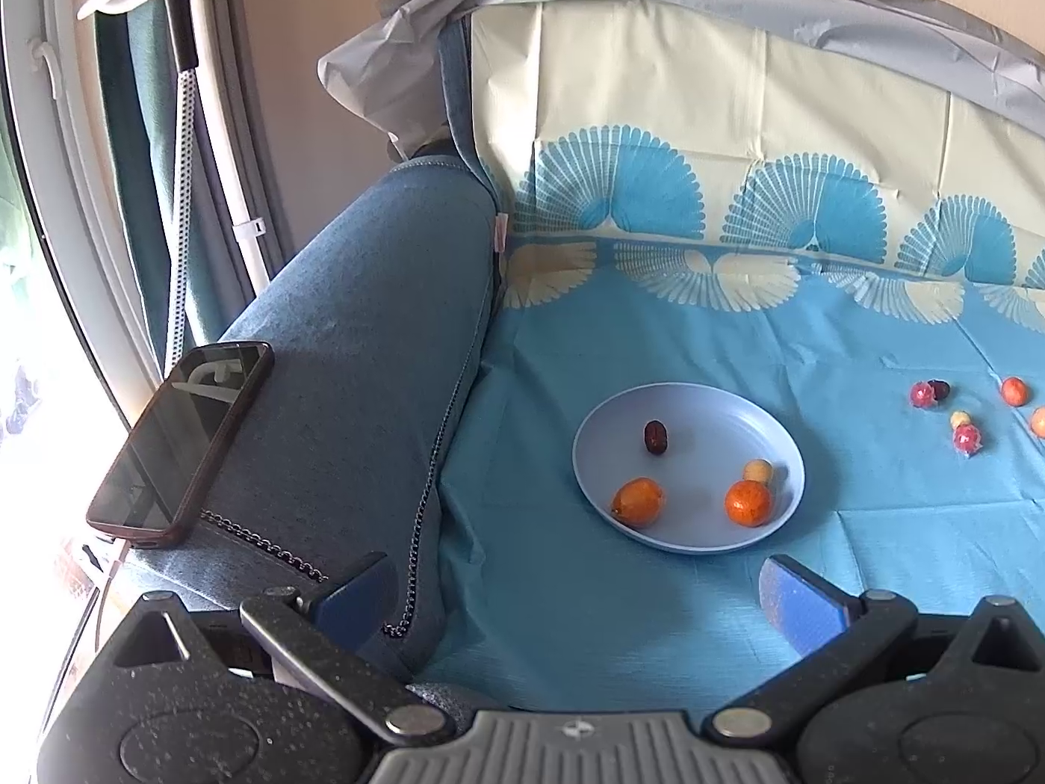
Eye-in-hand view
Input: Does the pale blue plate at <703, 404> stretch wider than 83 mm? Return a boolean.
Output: True
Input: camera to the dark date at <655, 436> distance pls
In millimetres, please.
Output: Roughly 493 mm from the viewpoint.
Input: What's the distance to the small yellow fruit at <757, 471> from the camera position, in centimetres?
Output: The camera is 45.4 cm from the small yellow fruit at <757, 471>.
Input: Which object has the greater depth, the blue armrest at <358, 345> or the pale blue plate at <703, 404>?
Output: The more distant is the pale blue plate.
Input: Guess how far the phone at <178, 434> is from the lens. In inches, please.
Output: About 10.3 in from the camera.
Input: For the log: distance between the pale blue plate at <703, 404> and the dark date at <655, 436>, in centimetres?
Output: 7.0 cm
